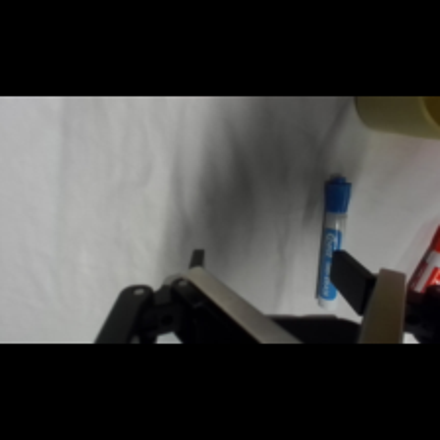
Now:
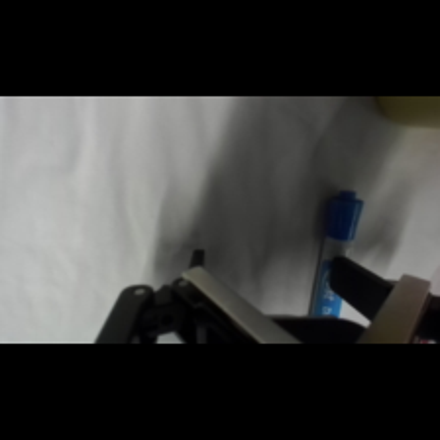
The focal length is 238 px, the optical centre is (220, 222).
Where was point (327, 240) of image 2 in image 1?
[327, 214]
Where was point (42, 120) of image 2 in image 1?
[126, 150]
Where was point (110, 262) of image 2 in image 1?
[175, 245]
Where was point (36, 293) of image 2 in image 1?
[123, 271]
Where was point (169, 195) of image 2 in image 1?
[215, 194]
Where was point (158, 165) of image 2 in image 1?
[206, 174]
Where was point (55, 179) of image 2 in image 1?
[136, 190]
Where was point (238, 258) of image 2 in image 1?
[266, 235]
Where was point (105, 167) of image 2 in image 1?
[169, 179]
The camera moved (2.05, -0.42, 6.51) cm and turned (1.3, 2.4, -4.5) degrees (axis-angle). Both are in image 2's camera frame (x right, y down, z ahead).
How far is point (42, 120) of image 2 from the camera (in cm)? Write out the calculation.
Match in image 1: (126, 150)
Lens distortion: small
Corrected for the turn = (126, 150) rotated by (-1.3, -2.4, 4.5) degrees = (121, 147)
Parallax in x = 121 - 42 = 79 px
Pixels from centre = 121 - 220 = -99 px
Depth = (focal length · move right - pixels from centre · move ahead) / parallax = (238 · 2.05 - (-99) · 6.51) / 79 = (487.9 - (-644.49)) / 79 = 1132.39 / 79 = 14.3 cm
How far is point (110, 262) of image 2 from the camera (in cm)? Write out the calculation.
Match in image 1: (175, 245)
Lens distortion: small
Corrected for the turn = (175, 245) rotated by (-1.3, -2.4, 4.5) degrees = (163, 247)
Parallax in x = 163 - 110 = 53 px
Pixels from centre = 163 - 220 = -57 px
Depth = (focal length · move right - pixels from centre · move ahead) / parallax = (238 · 2.05 - (-57) · 6.51) / 53 = (487.9 - (-371.07)) / 53 = 858.97 / 53 = 16.2 cm
